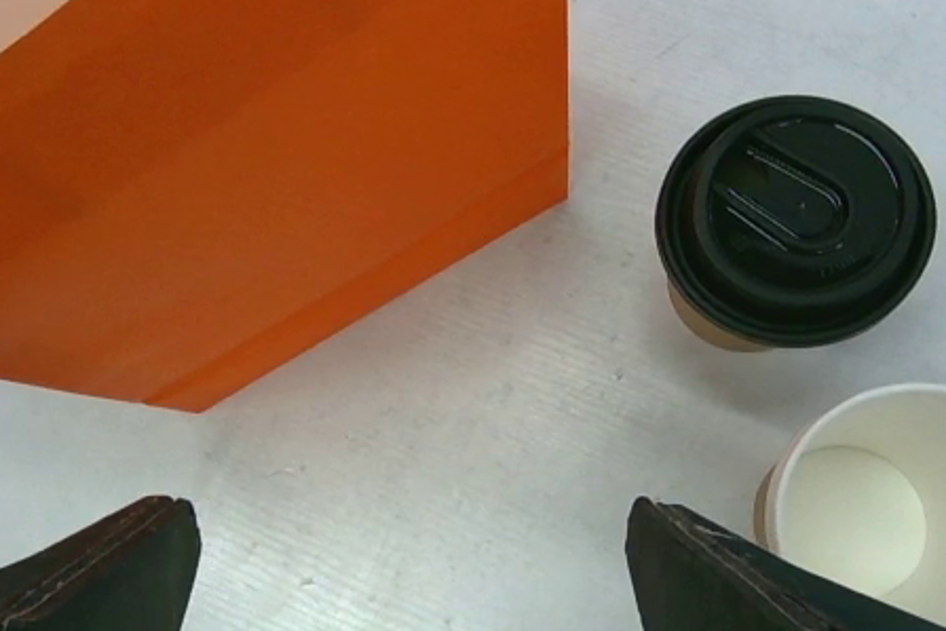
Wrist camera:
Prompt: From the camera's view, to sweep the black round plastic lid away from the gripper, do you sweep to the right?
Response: yes

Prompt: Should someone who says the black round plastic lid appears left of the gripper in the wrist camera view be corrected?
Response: yes

